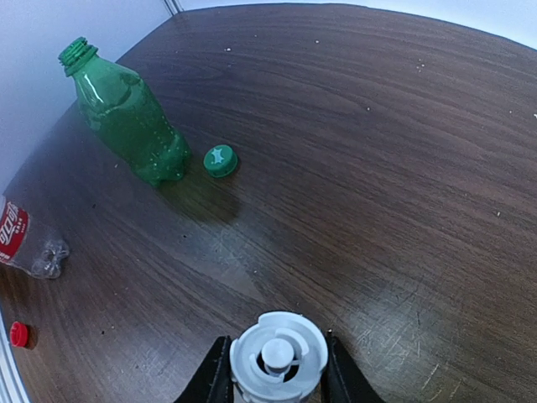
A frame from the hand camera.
Q1. Which of the green cap at (221, 159) or the green bottle at (118, 105) would a right-to-left scan of the image pass over first?
A1. the green cap

Q2. If a vertical line through the gripper splits the frame and I delete the piece holding the green bottle at (118, 105), is it the right or left piece that gets deleted?
A2. left

Q3. After a quarter turn clockwise of the image, which of the white cap at (278, 357) or the green cap at (221, 159) lies closer to the right edge?
A3. the green cap

